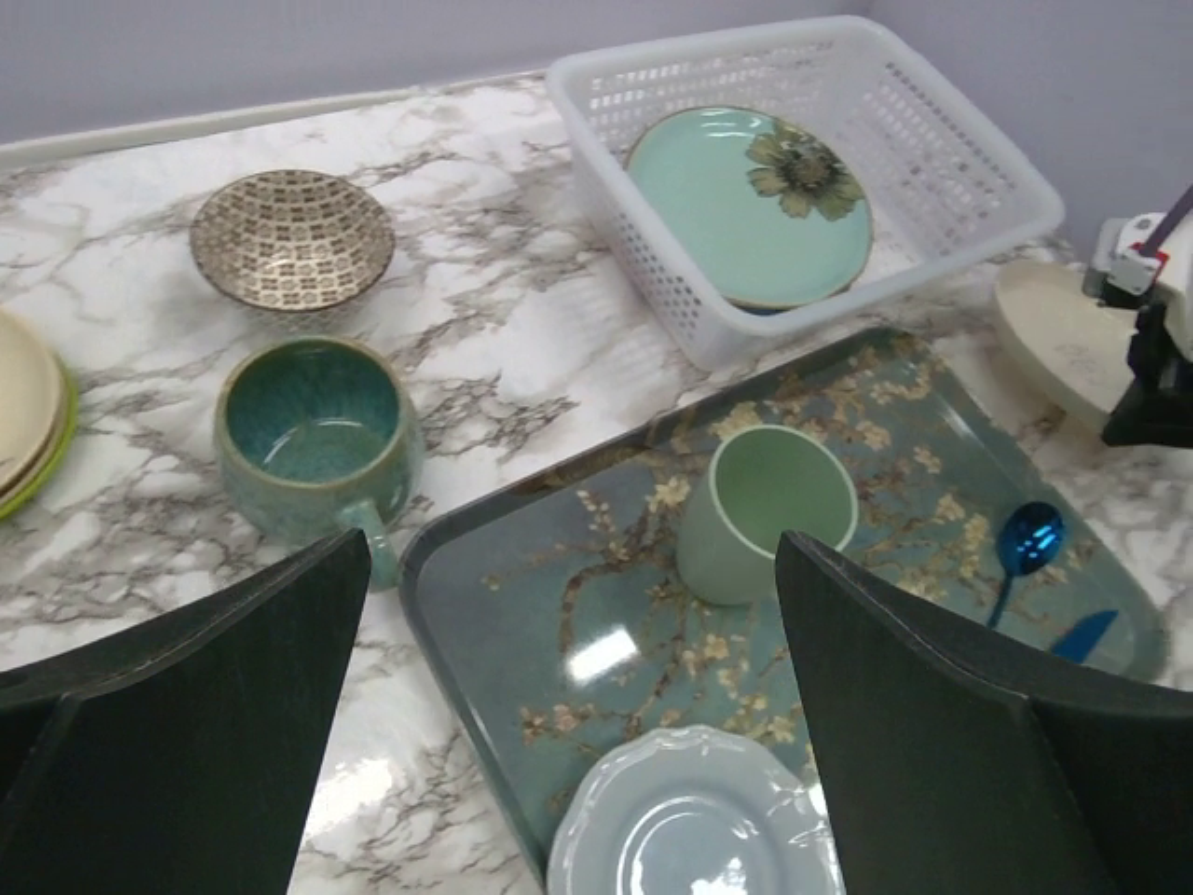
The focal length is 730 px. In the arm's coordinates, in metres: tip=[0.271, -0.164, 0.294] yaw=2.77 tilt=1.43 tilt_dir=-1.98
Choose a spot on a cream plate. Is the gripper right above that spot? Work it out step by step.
Cream plate: at (30, 396)
Spot straight below the gripper: (477, 761)
Error right in the picture ≈ -0.262 m
Error up in the picture ≈ 0.178 m
Picture right, in the arm's axes = (cos(yaw), sin(yaw)) = (cos(2.77), sin(2.77)) = (-0.932, 0.363)
Picture up, in the arm's axes = (-sin(yaw), cos(yaw)) = (-0.363, -0.932)
Move = error right · picture right + error up · picture up = -0.262 · (-0.932, 0.363) + 0.178 · (-0.363, -0.932) = (0.180, -0.261) m
New position = tip + move = (0.271, -0.164) + (0.180, -0.261) = (0.451, -0.425) m
Length of the move = √(0.180² + (-0.261)²) = 0.317 m
Lined up (within 0.02 m)? 0.317 ≥ 0.02, so no
